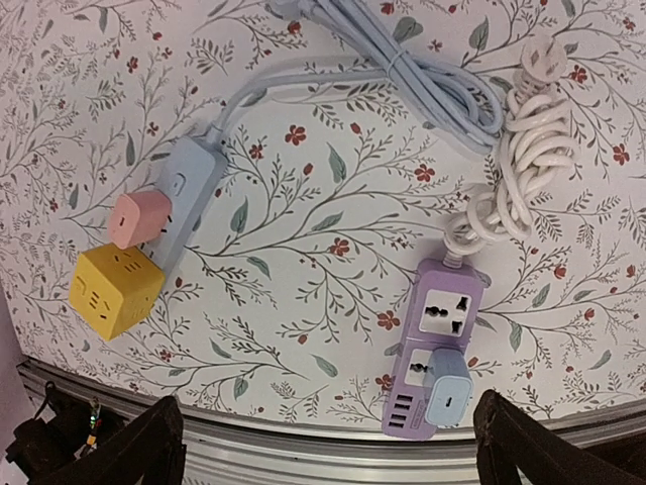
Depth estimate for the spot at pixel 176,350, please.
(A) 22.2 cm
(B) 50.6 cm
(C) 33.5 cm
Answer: (C) 33.5 cm
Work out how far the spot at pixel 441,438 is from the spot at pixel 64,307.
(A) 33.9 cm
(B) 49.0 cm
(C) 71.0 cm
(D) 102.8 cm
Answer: (B) 49.0 cm
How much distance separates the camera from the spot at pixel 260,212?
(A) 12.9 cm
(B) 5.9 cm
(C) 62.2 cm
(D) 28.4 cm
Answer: (D) 28.4 cm
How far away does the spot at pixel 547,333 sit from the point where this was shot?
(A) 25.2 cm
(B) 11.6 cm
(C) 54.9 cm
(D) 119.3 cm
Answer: (A) 25.2 cm
